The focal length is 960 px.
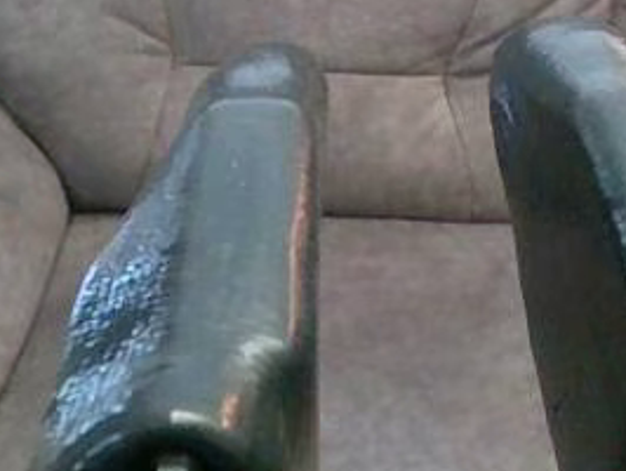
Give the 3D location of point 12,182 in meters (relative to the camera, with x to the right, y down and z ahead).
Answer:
(-0.221, -0.040, 0.690)

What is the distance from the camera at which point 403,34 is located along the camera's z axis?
0.746 meters

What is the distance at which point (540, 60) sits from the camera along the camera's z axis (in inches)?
3.26

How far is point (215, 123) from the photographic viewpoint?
0.238 feet

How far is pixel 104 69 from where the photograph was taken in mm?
715

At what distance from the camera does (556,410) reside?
0.269 ft

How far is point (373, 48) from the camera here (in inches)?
29.30

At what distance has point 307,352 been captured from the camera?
0.206 feet

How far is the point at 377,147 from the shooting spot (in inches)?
29.98

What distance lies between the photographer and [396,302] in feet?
2.248
